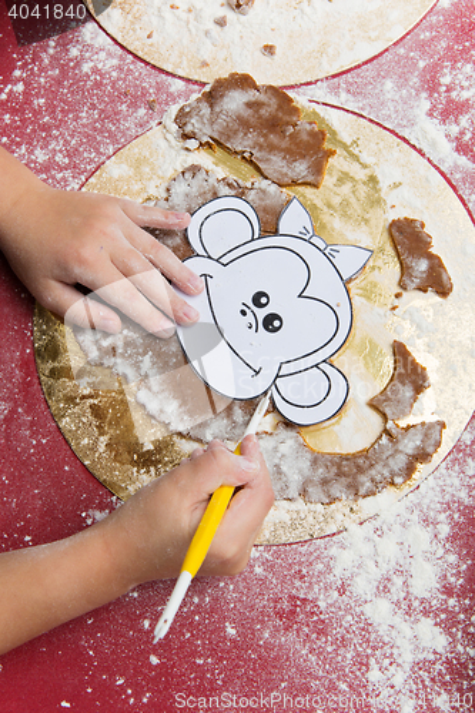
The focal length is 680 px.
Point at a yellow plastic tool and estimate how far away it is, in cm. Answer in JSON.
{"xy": [203, 536], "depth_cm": 36.4}
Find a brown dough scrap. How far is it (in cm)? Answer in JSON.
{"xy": [348, 467], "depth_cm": 43.6}
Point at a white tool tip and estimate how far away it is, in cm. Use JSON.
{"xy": [173, 605], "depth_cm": 33.3}
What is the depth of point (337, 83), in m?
0.49
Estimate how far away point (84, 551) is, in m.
0.40
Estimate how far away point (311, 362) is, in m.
0.44
